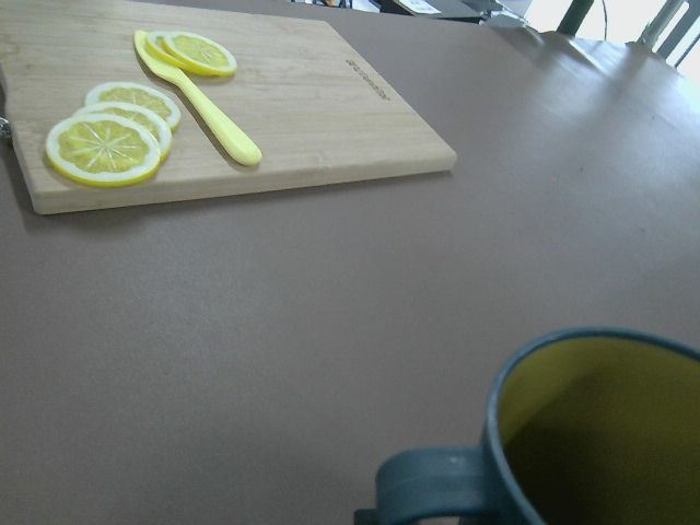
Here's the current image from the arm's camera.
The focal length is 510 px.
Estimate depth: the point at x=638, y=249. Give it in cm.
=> 48
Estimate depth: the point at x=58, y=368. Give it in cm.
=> 22
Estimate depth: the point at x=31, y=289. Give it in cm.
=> 24
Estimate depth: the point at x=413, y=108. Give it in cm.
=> 52
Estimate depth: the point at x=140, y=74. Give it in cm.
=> 37
